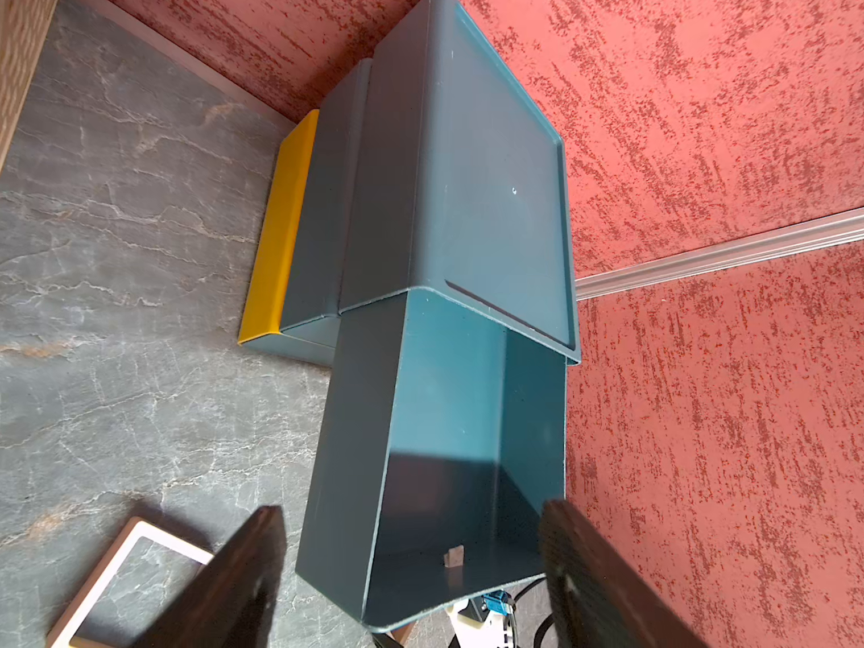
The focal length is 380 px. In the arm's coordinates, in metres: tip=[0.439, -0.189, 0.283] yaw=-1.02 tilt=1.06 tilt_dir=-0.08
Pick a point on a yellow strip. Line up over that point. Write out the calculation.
Yellow strip: at (260, 322)
Going straight down, the gripper lands at: (138, 466)
Error right in the image ≈ 0.051 m
Error up in the image ≈ 0.099 m
Image right, in the arm's axes = (cos(yaw), sin(yaw)) = (cos(-1.02), sin(-1.02)) = (0.523, -0.852)
Image up, in the arm's axes = (-sin(yaw), cos(yaw)) = (0.852, 0.523)
Move = error right × image right + error up × image up = 0.051 × (0.523, -0.852) + 0.099 × (0.852, 0.523) = (0.111, 0.008) m
Goal = tip + move = (0.439, -0.189) + (0.111, 0.008) = (0.550, -0.181) m
Length of the move = √(0.111² + 0.008²) = 0.111 m
Lined up before the move (within 0.02 m)? 0.111 ≥ 0.02, so no
